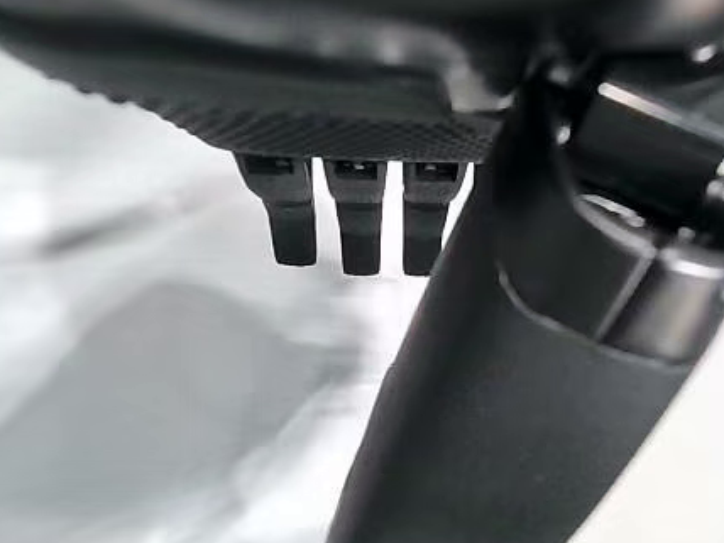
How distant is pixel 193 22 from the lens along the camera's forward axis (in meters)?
0.053

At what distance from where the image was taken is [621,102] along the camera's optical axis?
0.053 m

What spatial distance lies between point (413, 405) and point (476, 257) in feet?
0.083

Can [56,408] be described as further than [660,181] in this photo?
Yes

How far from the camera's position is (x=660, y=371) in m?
0.059

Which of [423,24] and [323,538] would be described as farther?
[323,538]

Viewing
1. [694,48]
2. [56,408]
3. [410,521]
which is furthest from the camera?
[56,408]

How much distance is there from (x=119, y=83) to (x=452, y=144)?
4.1 centimetres

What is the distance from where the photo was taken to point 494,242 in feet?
0.200

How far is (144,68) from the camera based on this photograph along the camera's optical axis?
0.059 meters

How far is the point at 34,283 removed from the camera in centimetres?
24.6

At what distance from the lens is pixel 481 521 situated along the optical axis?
0.258 ft

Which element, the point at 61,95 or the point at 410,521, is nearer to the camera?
the point at 410,521

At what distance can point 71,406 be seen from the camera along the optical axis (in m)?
0.253

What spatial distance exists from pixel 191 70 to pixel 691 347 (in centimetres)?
6.4

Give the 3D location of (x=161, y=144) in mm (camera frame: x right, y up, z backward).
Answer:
(-97, 61, -271)

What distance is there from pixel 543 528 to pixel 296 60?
0.075m

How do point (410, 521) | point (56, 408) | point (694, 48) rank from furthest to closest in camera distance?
point (56, 408) > point (410, 521) > point (694, 48)

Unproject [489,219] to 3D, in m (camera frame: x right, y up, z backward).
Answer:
(0.015, 0.006, -0.062)

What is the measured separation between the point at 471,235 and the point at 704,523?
0.674 metres

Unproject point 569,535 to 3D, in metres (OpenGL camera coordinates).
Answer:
(0.033, -0.042, -0.076)

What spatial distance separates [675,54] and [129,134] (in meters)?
0.258

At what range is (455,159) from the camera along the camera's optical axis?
79 millimetres
